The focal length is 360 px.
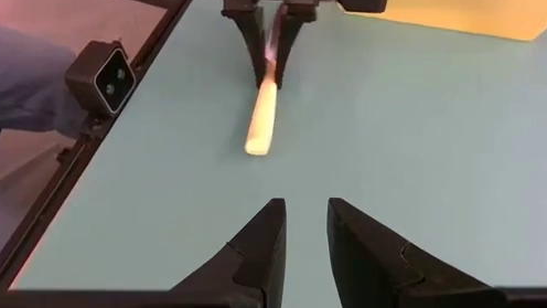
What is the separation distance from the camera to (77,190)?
0.894ft

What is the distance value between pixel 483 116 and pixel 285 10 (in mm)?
213

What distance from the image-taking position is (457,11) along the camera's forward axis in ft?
1.262

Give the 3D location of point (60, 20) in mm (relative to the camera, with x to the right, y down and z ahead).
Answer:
(-920, -576, 1552)

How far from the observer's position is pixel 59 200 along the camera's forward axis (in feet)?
0.870

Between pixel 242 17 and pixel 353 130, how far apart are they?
13.4 centimetres

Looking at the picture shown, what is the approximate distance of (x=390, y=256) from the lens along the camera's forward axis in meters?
0.069

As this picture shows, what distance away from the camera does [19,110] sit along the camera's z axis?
624 mm

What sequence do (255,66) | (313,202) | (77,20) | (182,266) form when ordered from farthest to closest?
(77,20) → (255,66) → (313,202) → (182,266)

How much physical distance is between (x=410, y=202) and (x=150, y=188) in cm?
20.5

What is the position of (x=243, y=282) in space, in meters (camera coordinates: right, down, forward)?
(-0.005, 0.022, 0.060)

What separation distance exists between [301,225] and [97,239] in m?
0.147

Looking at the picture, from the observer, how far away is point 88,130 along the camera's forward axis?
0.298 m

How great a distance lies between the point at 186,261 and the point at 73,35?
1.584 metres

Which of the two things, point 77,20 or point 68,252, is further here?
point 77,20

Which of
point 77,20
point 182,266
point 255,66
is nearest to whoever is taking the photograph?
point 182,266

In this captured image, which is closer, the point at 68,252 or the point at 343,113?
the point at 68,252

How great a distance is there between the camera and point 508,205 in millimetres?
287

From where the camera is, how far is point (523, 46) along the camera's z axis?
1.294 feet

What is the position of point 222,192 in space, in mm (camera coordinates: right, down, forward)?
(-40, 30, 279)

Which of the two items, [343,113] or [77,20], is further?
[77,20]

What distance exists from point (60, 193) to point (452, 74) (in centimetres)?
37.4

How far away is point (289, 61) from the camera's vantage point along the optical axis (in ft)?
1.181
